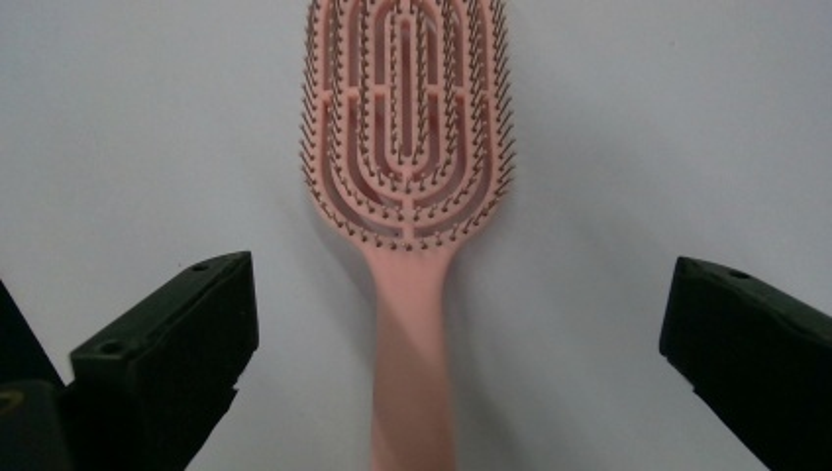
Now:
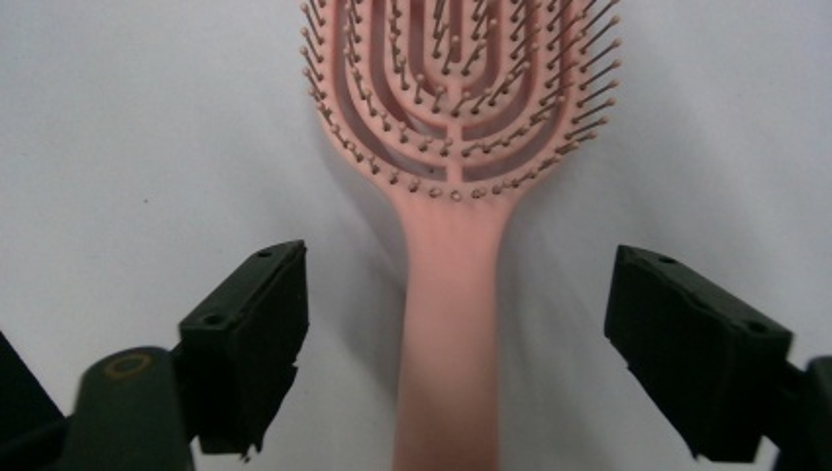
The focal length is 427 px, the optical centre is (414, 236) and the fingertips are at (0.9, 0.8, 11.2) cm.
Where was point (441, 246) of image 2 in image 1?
[403, 290]
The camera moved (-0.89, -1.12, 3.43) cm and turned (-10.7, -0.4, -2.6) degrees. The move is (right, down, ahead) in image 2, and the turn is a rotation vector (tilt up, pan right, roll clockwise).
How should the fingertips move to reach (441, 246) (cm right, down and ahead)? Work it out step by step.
Same point in image 1: (403, 290)
Lens distortion: small
With the camera's turn undone = (403, 290) rotated by (10.7, 0.4, 2.6) degrees = (405, 209)
Shift in y = 209 - 246 = -37 px
Pixels from centre = 209 - 236 = -27 px
Depth = (focal length × move down - pixels from centre × move ahead) / shift = (427 × (-1.12) - (-27) × 3.43) / (-37) = (-478.24 - (-92.61)) / (-37) = -385.63 / (-37) = 10.4 cm
Right of the camera = (x - centre x) × depth / focal length = (441 - 414) × 10.4 / 427 = 0.7 cm
Down from the camera = (y - centre y) × depth / focal length = (246 - 236) × 10.4 / 427 = 0.2 cm
From the fingertips = (right, down, depth) - fingertips = (0.7, 0.2, 10.4) - (0.9, 0.8, 11.2) = (-0.2, -0.6, -0.8) cm
Between the fingers? yes
